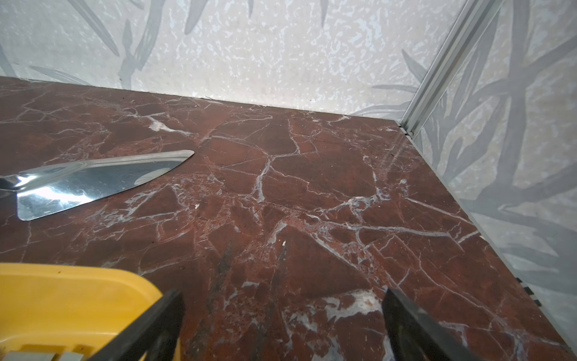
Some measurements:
Is more or less of the metal trowel located at (51,188) found on the photo's left half than on its right half?
Answer:
more
If I crop the image to keep only what lies left of the gripper, will the metal trowel located at (51,188) still be in the crop?
Answer:
yes
